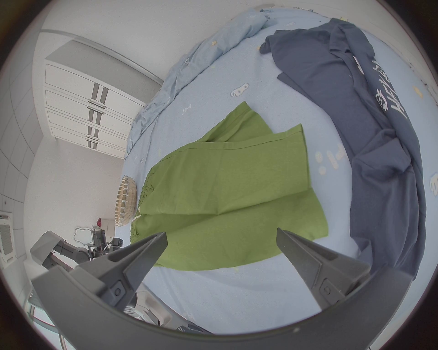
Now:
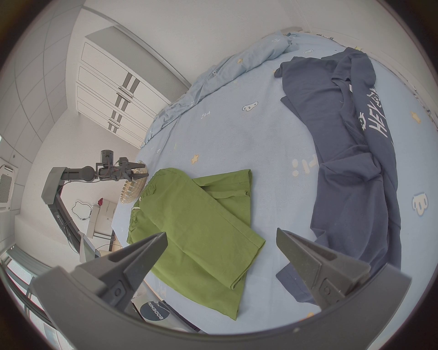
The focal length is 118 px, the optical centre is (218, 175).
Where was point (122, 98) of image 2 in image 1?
[95, 111]
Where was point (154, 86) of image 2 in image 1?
[125, 91]
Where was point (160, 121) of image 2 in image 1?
[138, 126]
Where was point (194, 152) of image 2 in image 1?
hidden
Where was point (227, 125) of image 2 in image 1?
[216, 117]
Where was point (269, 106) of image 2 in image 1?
[265, 87]
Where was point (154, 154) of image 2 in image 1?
[139, 164]
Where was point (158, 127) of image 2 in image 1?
[137, 133]
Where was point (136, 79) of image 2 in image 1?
[104, 88]
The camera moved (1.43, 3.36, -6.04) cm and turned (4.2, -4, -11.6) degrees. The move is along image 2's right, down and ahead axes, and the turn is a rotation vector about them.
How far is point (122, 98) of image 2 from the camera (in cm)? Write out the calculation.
Same point in image 1: (95, 111)
Lens distortion: too large to triangulate
Depth by eye ≈ 113.7 cm
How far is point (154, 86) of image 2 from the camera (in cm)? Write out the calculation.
Same point in image 1: (125, 91)
Lens distortion: too large to triangulate
Depth by eye ≈ 105.2 cm
